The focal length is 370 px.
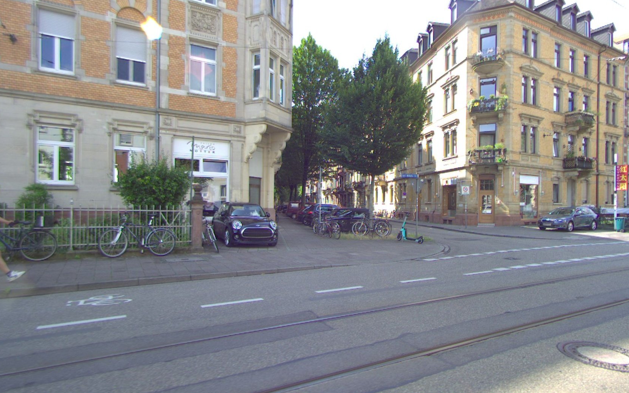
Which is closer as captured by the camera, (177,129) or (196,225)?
(196,225)

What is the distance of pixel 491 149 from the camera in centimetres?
2815

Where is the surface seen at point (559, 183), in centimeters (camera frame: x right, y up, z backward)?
(2061, 109, -3097)

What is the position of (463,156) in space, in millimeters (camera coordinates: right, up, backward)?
(11499, 2969, -28454)

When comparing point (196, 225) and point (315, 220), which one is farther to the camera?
point (315, 220)

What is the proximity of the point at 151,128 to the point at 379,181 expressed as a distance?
3547 cm

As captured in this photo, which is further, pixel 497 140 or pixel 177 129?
pixel 497 140

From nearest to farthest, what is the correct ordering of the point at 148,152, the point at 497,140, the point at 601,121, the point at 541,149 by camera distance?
1. the point at 148,152
2. the point at 497,140
3. the point at 541,149
4. the point at 601,121

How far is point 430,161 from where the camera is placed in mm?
34498

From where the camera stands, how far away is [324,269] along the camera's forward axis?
8.72m

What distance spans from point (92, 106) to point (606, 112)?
41699mm

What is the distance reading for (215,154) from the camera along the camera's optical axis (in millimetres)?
16860

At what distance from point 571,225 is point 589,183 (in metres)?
11.5

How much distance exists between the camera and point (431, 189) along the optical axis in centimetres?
3407

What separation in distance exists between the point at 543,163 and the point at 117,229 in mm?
30965

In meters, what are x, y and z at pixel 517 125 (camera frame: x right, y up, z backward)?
(15.31, 5.11, -27.88)

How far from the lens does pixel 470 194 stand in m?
28.2

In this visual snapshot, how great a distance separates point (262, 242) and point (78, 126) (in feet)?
27.3

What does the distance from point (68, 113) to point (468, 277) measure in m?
14.7

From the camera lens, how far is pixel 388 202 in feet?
151

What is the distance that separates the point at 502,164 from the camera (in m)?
27.3

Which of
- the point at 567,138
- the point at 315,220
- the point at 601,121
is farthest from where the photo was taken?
the point at 601,121

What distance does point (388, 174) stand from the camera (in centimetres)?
4607
